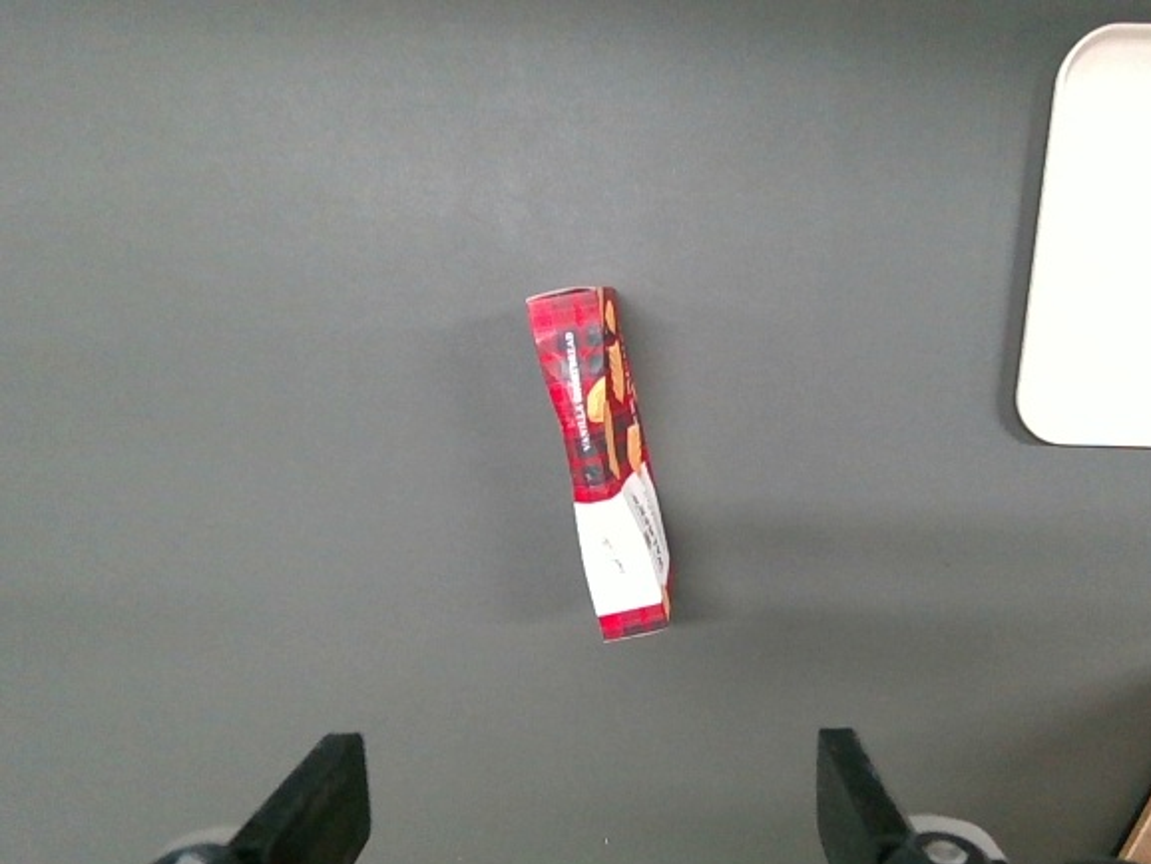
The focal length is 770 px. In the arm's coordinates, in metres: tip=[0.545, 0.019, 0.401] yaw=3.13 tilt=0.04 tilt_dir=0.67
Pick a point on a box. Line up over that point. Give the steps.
Box: at (600, 462)
Going straight down, the gripper lands at: (636, 466)
Error right in the picture ~ -0.019 m
Error up in the picture ~ 0.011 m
Picture right, in the arm's axes = (cos(yaw), sin(yaw)) = (cos(3.13), sin(3.13)) = (-1.000, 0.012)
Picture up, in the arm's axes = (-sin(yaw), cos(yaw)) = (-0.012, -1.000)
Move = error right * picture right + error up * picture up = -0.019 * (-1.000, 0.012) + 0.011 * (-0.012, -1.000) = (0.019, -0.011) m
New position = tip + move = (0.545, 0.019) + (0.019, -0.011) = (0.564, 0.008) m
Length of the move = sqrt(0.019**2 + (-0.011)**2) = 0.022 m
Lined up already (within 0.02 m)? 0.022 >= 0.02, so no
